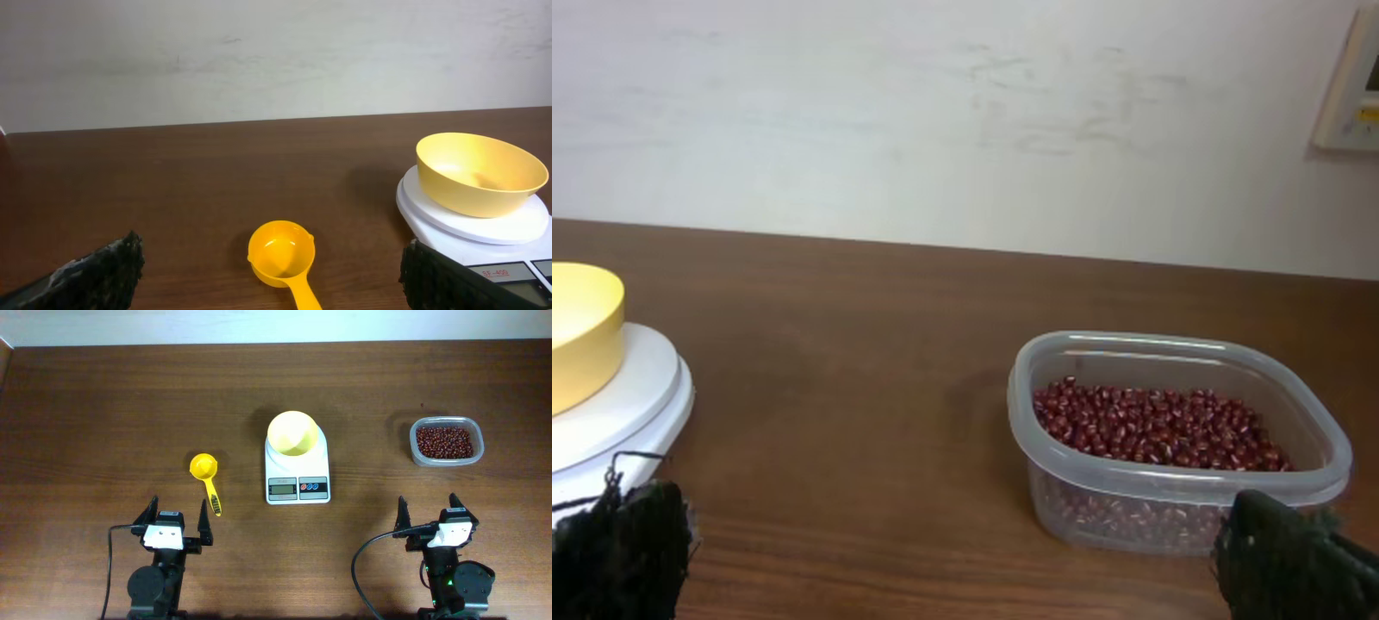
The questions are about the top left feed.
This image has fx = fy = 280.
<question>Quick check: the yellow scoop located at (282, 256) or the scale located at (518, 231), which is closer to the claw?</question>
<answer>yellow scoop</answer>
